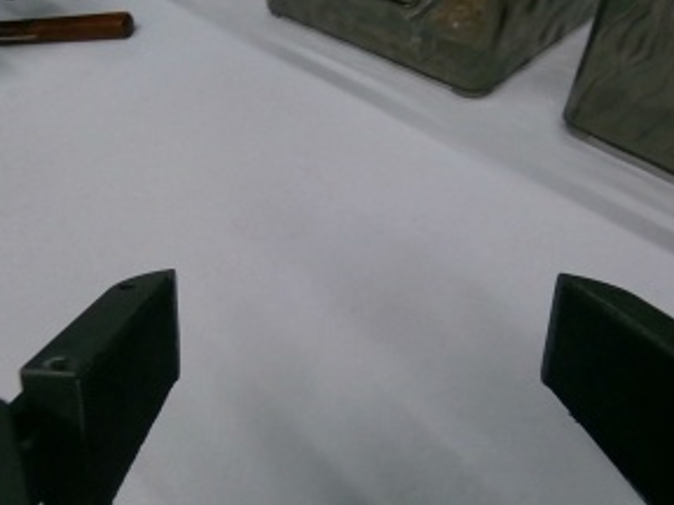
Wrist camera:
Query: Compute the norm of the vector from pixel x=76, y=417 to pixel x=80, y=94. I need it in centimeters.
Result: 24.3 cm
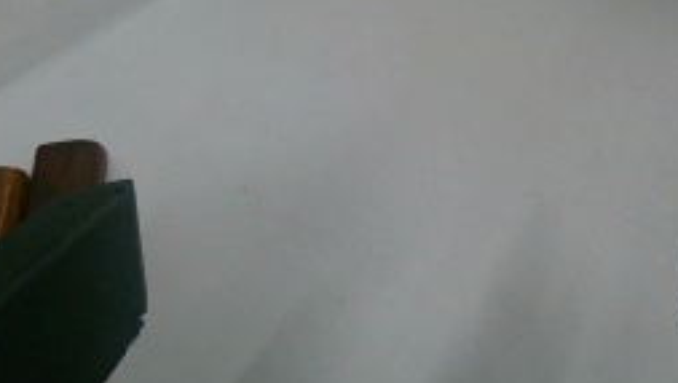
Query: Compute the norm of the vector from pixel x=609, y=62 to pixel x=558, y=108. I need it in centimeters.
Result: 3.4 cm
